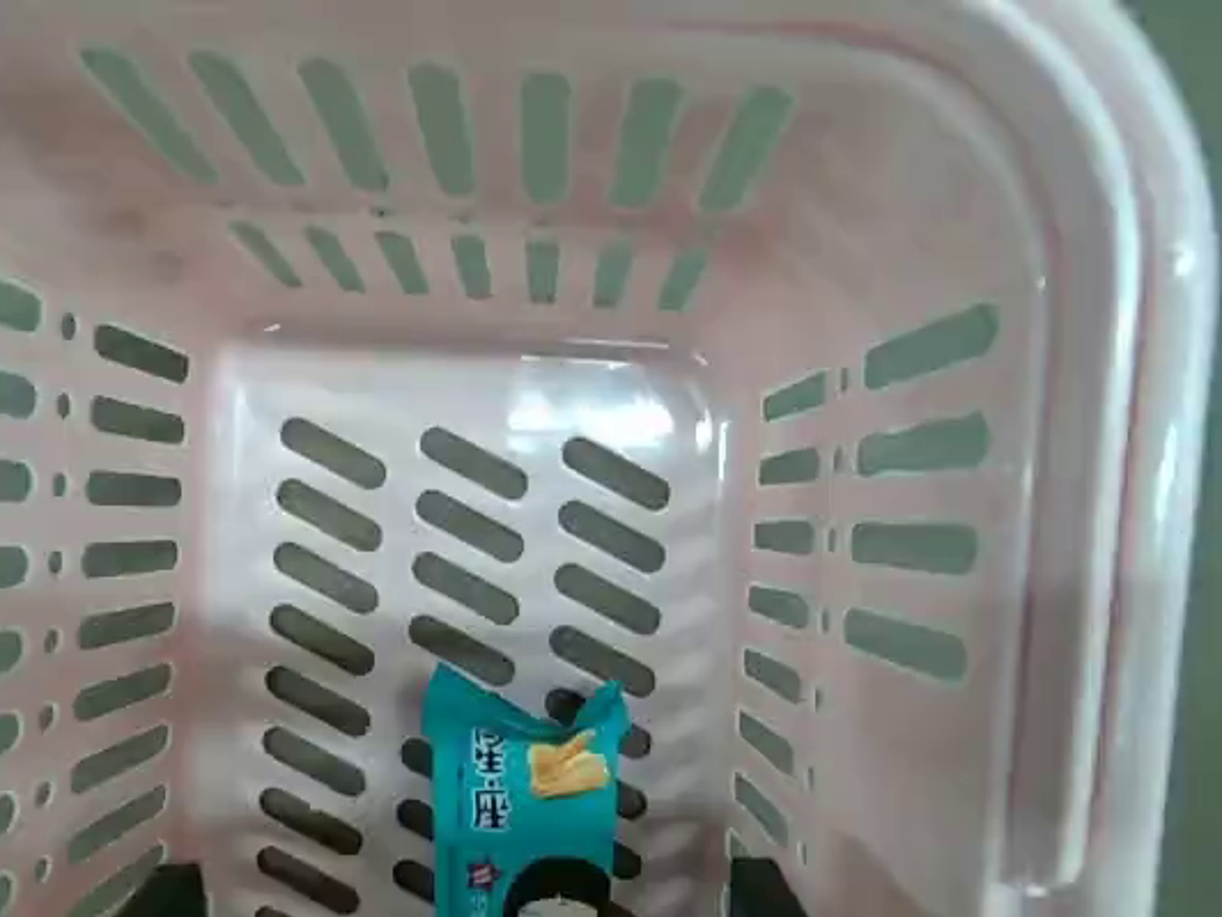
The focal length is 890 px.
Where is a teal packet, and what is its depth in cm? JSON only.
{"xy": [524, 860], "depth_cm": 22.7}
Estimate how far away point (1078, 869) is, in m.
0.11
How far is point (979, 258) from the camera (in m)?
0.13
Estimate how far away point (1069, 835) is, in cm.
11.2
